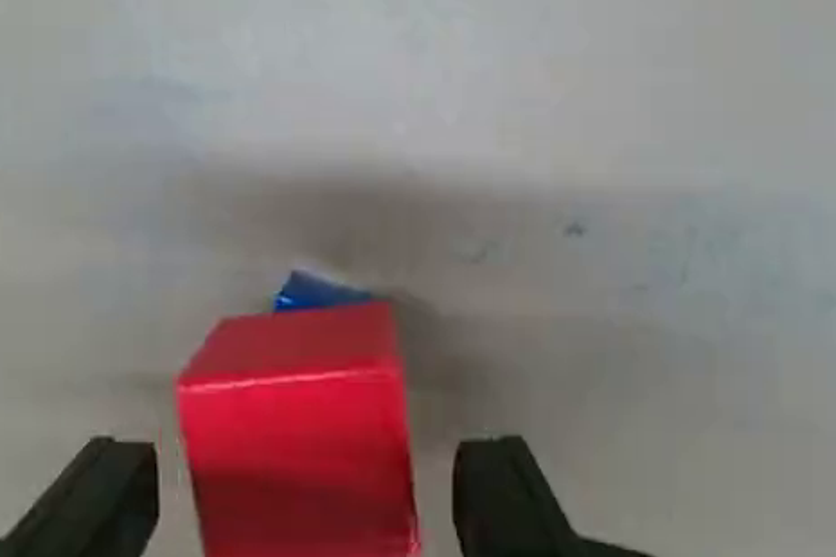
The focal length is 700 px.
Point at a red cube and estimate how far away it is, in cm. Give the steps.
Location: (304, 486)
Endpoints: (187, 454), (407, 430)
Apparent size = sqrt((407 - 187)^2 + (454 - 430)^2) = 221 px
Real size: about 4.7 cm
Depth = focal length * real size / apparent size = 700 * 4.7 / 221 = 14.9 cm
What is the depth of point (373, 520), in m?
0.150
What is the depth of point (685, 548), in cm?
26.7
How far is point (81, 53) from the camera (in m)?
0.242
